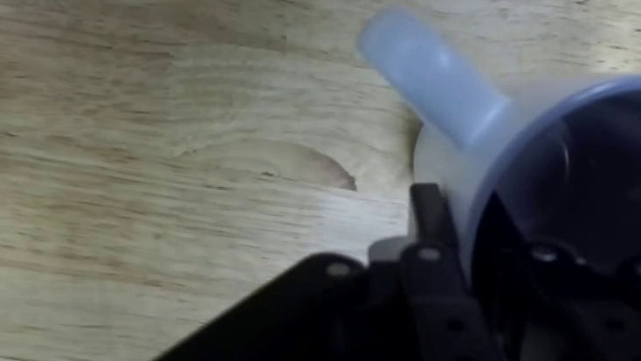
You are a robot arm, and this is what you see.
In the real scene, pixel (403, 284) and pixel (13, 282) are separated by 22.2 centimetres, point to point.
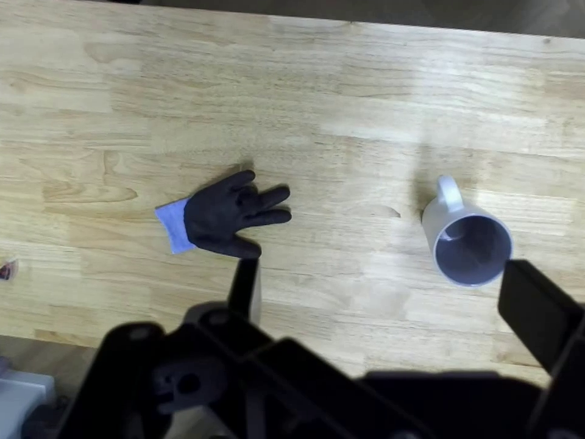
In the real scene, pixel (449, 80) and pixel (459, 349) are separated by 38.2 centimetres, point to point.
